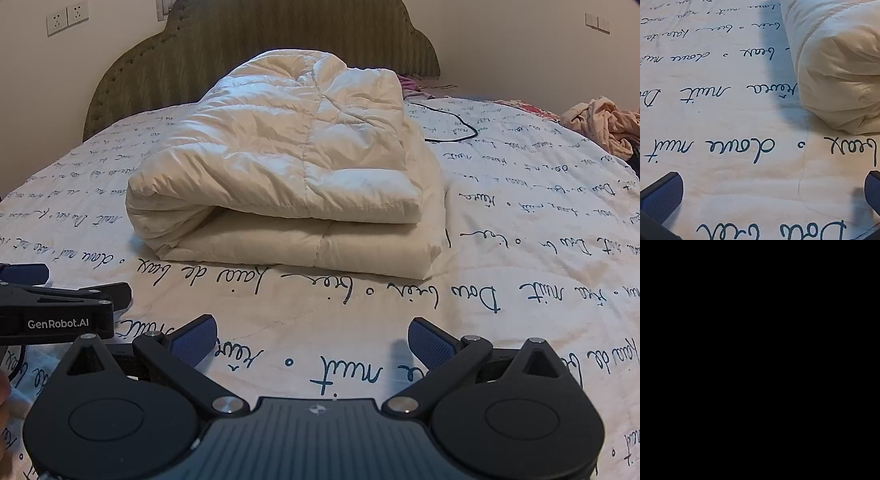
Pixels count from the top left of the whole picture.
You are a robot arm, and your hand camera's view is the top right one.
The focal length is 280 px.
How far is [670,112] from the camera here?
0.23 meters

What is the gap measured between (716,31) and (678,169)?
211mm

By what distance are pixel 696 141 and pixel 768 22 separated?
0.655ft

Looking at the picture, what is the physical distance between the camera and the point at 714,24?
1.167 ft

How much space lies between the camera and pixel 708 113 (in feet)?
0.74

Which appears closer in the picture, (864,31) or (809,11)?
(864,31)

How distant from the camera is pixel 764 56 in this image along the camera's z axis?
279 mm

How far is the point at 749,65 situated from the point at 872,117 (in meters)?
0.13

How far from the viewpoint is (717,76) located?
26.2 centimetres

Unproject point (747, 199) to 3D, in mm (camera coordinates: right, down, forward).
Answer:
(-7, 47, 162)

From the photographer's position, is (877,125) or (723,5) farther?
(723,5)

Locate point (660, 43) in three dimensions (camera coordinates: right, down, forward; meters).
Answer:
(-0.127, -0.096, 0.336)

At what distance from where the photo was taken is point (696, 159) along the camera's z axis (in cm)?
19.0

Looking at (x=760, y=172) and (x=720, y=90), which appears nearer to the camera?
(x=760, y=172)

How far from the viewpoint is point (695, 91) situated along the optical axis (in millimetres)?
249

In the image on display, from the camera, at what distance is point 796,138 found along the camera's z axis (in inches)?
7.63

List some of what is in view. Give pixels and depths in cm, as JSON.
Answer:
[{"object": "script-printed bedsheet", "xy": [664, 97], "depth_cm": 24.7}]

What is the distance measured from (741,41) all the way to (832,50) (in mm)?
169
